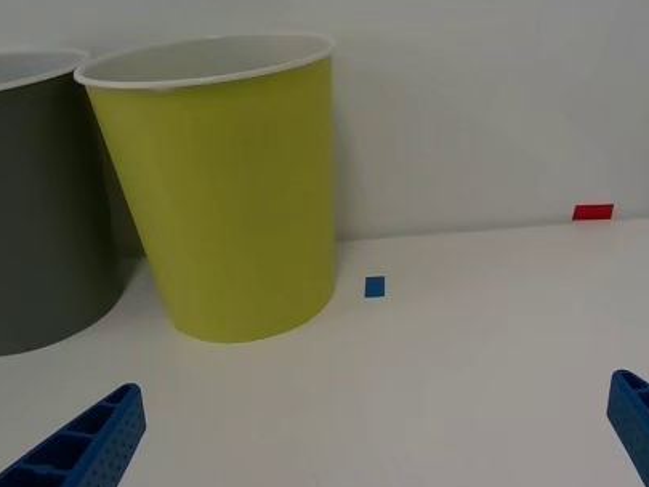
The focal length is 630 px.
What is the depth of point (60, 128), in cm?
49.8
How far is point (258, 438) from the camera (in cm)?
42.8
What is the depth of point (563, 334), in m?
0.515
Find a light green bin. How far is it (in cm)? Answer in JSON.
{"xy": [228, 189], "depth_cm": 46.5}
